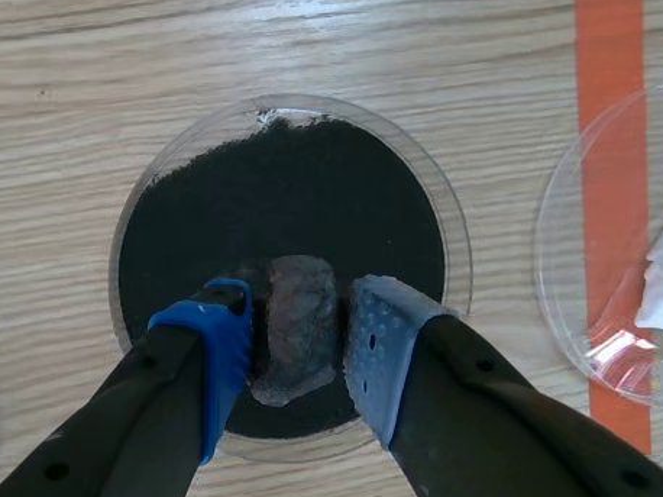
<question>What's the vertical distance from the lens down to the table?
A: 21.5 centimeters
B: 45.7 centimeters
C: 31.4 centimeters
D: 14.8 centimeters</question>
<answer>D</answer>
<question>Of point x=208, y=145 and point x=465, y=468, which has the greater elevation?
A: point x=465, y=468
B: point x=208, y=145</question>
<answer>A</answer>
